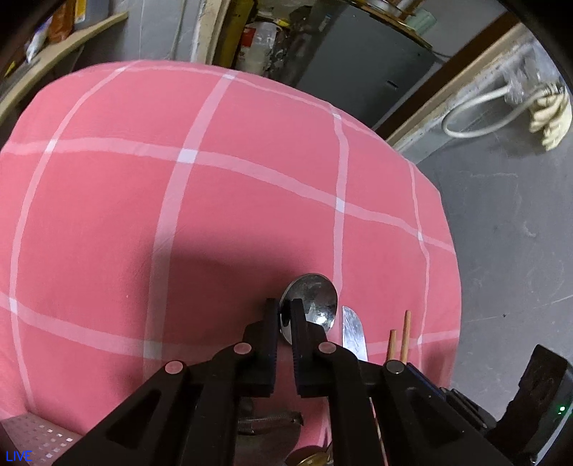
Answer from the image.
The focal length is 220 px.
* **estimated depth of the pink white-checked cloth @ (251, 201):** 4.5 inches
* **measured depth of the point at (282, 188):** 5.0 inches
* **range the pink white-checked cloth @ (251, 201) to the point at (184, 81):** 4.4 inches
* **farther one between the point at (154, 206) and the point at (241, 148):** the point at (241, 148)
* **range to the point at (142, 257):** 3.4 inches
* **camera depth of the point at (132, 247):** 3.3 inches
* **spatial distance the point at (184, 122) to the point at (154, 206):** 2.2 inches
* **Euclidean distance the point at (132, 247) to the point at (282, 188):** 3.5 inches
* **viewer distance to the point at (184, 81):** 4.5 inches
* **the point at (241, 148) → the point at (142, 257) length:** 3.2 inches
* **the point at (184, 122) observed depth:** 4.1 inches
